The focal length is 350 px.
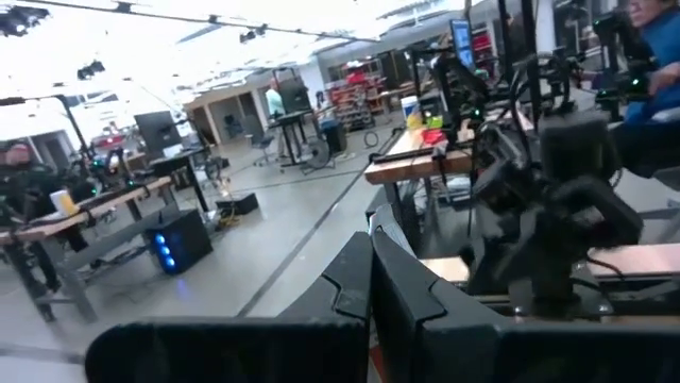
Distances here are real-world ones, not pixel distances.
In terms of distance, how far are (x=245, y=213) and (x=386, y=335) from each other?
14.161ft

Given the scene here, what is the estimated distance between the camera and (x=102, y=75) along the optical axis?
13.426 feet

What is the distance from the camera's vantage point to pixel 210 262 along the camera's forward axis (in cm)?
325.7

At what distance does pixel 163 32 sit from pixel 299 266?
376.1 centimetres

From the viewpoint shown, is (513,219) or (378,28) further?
(378,28)

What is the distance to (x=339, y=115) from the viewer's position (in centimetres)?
514.1

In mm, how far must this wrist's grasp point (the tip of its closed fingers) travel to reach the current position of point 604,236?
288

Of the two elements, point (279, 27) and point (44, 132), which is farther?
point (279, 27)

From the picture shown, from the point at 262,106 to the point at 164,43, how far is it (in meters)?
1.49

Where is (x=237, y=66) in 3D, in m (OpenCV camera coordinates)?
(-1.531, -1.861, 4.982)

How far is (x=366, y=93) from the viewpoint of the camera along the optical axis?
16.797ft

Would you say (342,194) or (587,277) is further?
(342,194)

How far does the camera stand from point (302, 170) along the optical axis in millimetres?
5124

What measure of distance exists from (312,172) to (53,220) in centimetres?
303.5

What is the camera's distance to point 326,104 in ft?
16.85

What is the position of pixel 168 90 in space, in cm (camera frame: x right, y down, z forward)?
(-234.2, -139.1, 459.0)

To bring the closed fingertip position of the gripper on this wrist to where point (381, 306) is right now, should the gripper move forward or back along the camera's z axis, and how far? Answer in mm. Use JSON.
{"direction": "back", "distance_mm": 25}

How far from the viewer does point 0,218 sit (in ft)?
8.60

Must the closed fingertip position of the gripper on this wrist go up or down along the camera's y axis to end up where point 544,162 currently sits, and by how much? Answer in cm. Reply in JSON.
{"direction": "up", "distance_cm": 5.5}

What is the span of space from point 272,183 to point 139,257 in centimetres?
204.8

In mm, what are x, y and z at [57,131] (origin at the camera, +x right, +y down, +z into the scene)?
(-3234, -718, 3861)

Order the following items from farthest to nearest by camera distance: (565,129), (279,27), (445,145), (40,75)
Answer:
(279,27), (40,75), (445,145), (565,129)

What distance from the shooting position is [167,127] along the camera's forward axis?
3.52m

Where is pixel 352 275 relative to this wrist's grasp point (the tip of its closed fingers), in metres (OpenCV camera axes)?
(-0.008, -0.001, -0.034)

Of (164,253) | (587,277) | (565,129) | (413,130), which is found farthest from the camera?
(164,253)

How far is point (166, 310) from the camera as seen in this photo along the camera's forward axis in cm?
262.7

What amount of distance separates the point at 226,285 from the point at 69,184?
158.3 cm
